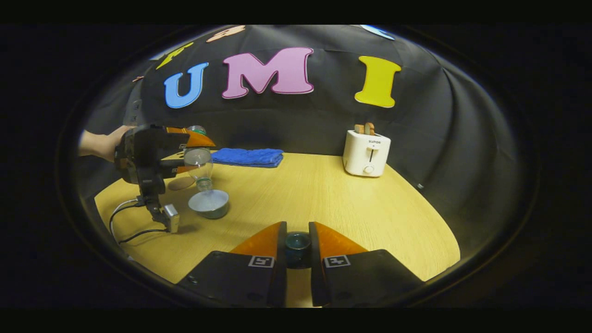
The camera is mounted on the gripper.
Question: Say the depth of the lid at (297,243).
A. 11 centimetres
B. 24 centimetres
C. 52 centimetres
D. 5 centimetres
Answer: A

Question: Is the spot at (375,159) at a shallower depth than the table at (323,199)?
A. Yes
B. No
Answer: B

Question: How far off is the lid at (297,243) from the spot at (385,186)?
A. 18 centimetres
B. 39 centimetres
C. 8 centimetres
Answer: B

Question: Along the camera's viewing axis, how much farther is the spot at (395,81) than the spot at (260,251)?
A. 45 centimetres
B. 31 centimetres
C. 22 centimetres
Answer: B

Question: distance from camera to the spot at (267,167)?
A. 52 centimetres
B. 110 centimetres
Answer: A

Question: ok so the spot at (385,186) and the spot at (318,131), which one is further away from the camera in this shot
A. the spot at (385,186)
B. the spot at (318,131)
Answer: B

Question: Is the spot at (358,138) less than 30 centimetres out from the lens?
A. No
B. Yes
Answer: A

